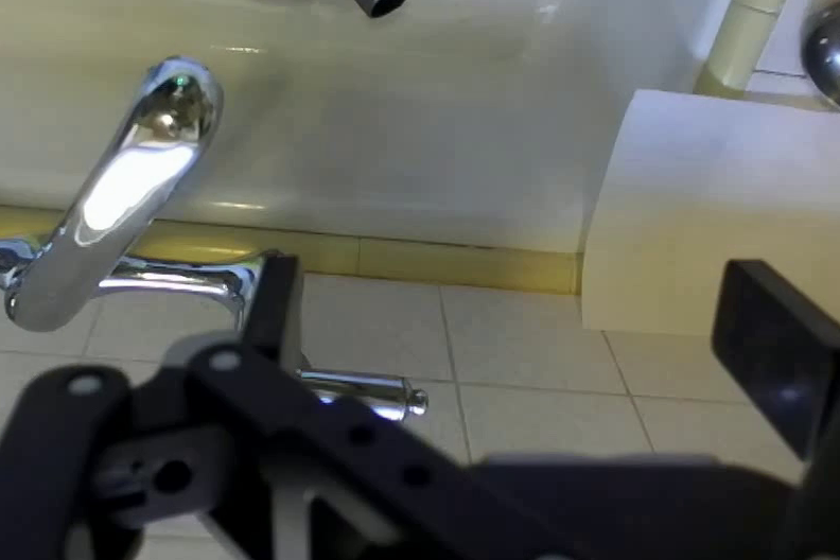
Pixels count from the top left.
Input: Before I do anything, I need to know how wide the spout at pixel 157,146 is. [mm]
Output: 25 mm
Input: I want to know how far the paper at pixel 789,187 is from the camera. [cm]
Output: 50.1 cm
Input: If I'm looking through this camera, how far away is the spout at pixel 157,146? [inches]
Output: 10.2 in
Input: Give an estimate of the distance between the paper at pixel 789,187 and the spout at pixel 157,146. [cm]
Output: 42.1 cm
